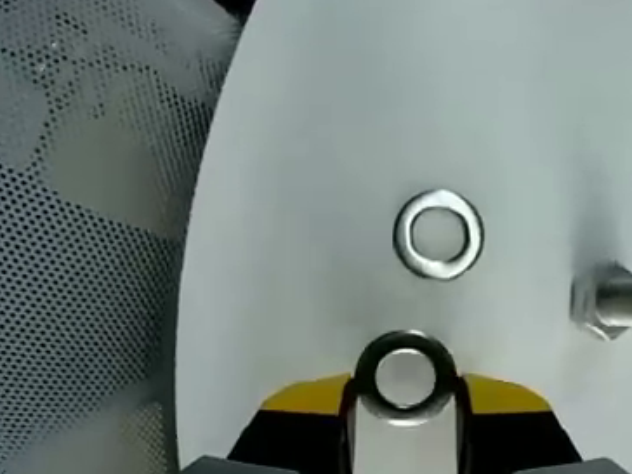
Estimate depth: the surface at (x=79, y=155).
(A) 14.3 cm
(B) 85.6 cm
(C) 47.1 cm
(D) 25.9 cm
(A)
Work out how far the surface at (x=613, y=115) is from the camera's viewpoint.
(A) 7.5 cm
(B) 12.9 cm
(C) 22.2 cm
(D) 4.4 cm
(B)
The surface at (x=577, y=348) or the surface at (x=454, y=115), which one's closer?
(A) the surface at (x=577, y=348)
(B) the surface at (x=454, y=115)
(A)
